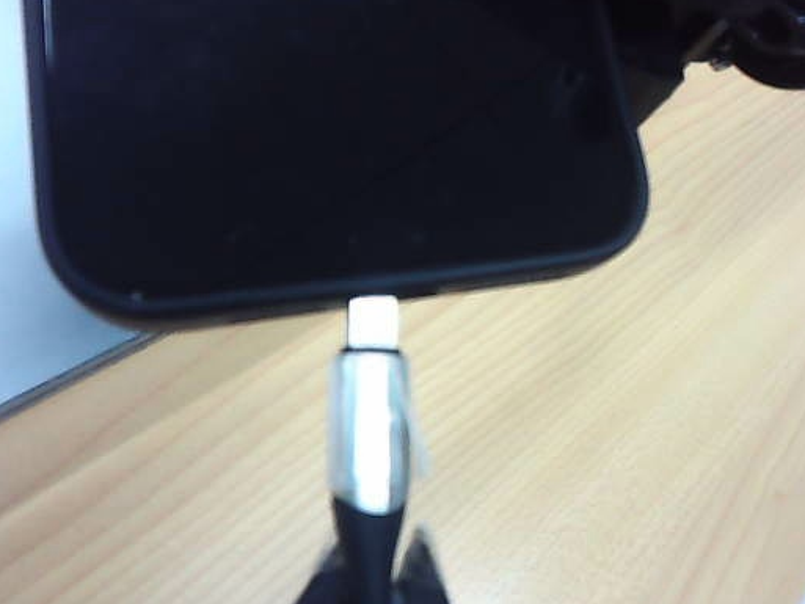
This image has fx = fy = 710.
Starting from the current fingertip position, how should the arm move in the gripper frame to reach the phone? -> Left: 0.7 cm / up: 5.5 cm / forward: 2.7 cm
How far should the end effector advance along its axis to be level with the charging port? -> 0.9 cm
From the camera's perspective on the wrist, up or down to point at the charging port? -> Up
